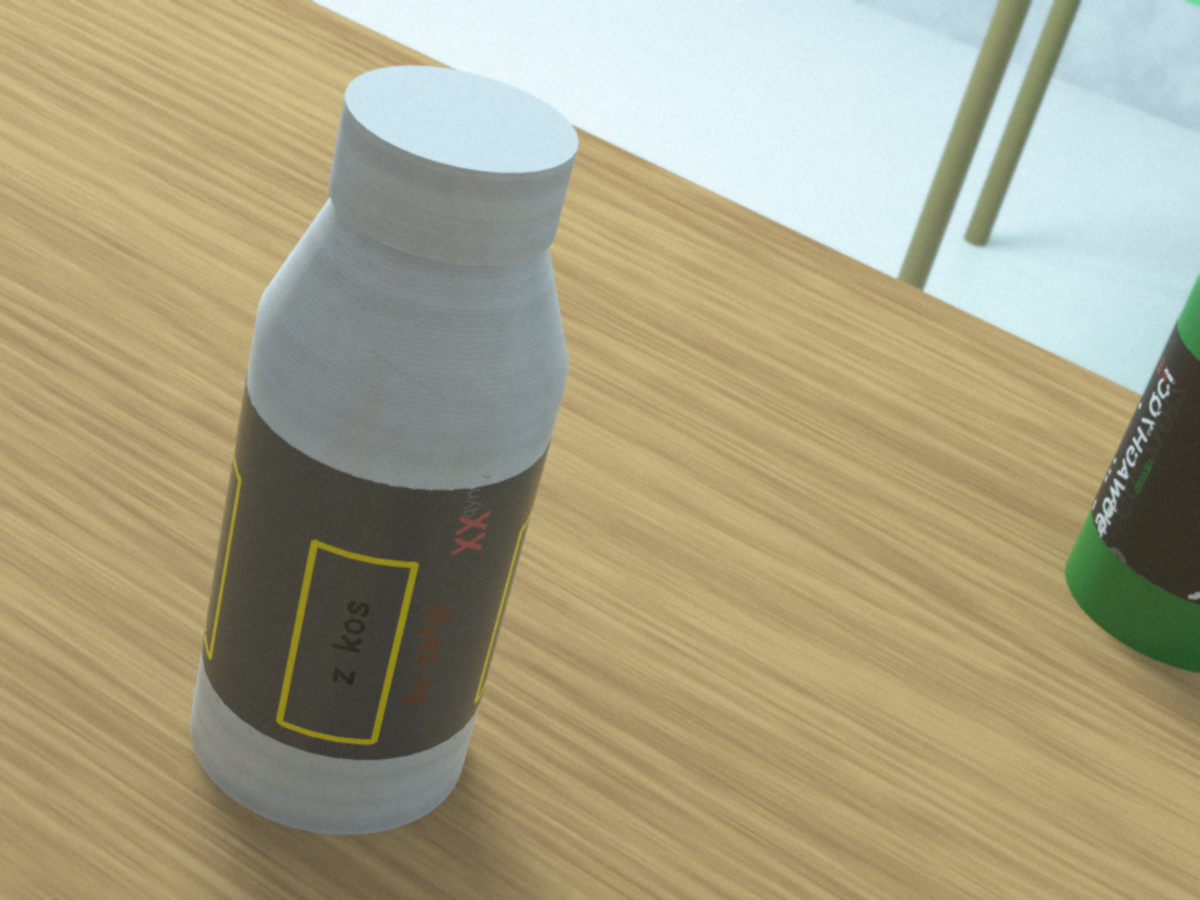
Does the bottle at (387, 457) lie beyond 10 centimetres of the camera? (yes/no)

Yes.

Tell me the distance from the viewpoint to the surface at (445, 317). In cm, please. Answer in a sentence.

From where the picture was taken, the surface at (445, 317) is about 23.9 centimetres away.

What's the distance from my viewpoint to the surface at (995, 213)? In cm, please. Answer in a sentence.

The camera is separated from the surface at (995, 213) by 214.3 centimetres.

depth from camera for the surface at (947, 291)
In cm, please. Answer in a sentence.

From the lens, the surface at (947, 291) is about 204.4 centimetres away.

